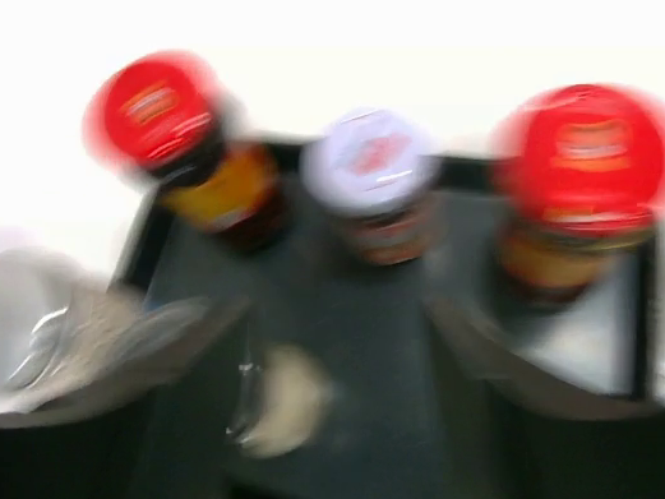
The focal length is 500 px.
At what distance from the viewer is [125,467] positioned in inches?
2.87

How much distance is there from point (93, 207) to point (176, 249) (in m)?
0.092

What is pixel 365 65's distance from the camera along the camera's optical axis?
397mm

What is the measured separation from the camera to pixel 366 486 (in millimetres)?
291

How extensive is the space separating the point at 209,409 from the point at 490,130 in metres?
0.302

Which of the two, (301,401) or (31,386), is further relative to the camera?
(301,401)

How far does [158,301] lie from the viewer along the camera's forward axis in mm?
369

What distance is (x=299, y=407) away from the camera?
31.5 centimetres

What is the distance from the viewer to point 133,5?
1.611ft

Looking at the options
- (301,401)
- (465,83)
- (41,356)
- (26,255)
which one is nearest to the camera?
(41,356)

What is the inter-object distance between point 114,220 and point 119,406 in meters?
0.364

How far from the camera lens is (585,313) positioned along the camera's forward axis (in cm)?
29.4

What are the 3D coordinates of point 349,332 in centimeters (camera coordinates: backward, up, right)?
(-32.6, -5.4, 1.1)

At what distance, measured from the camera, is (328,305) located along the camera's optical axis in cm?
33.6

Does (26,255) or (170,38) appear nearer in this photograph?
(26,255)

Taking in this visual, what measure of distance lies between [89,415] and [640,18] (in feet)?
1.413

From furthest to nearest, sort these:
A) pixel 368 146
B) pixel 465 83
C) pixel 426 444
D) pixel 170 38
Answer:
pixel 170 38 > pixel 465 83 > pixel 426 444 > pixel 368 146

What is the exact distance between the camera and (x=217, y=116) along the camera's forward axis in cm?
25.8

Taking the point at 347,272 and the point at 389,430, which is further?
the point at 347,272

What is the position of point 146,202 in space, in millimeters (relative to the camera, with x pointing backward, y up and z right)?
(-403, 38, -147)

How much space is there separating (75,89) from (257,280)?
27.5cm

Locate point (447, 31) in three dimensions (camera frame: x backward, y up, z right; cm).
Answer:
(-39.0, 17.3, 9.1)

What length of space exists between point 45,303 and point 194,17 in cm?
34.9
